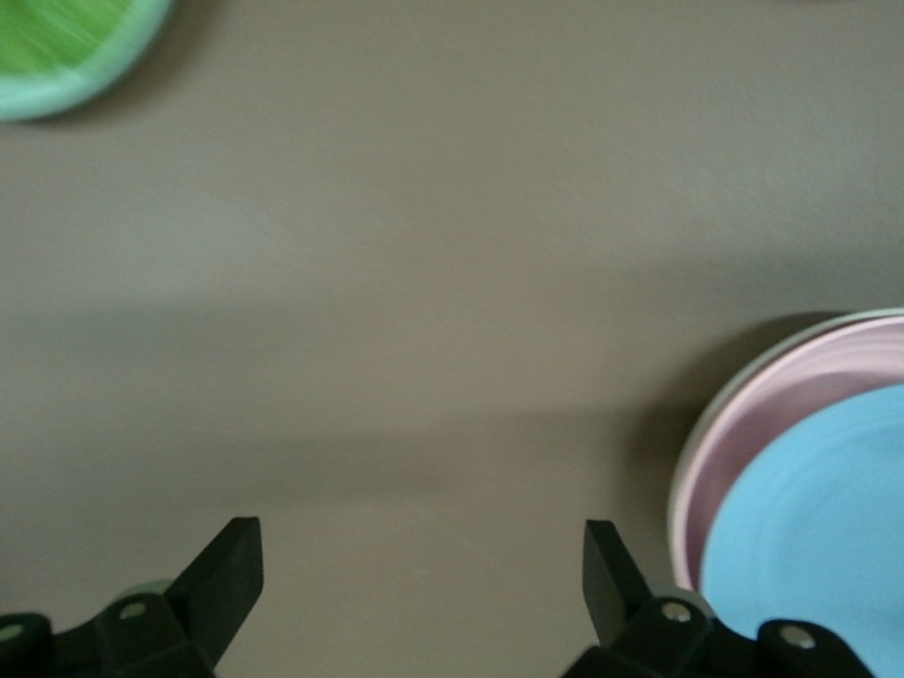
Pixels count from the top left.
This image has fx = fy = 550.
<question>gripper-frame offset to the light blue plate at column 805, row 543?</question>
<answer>18.5 cm to the right, 4.6 cm down, 10.3 cm forward</answer>
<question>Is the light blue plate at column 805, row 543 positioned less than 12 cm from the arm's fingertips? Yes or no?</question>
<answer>no</answer>
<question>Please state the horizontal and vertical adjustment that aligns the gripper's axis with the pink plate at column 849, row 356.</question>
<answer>19.5 cm to the right, 4.9 cm up</answer>
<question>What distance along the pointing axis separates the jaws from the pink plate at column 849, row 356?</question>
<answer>9.6 cm</answer>
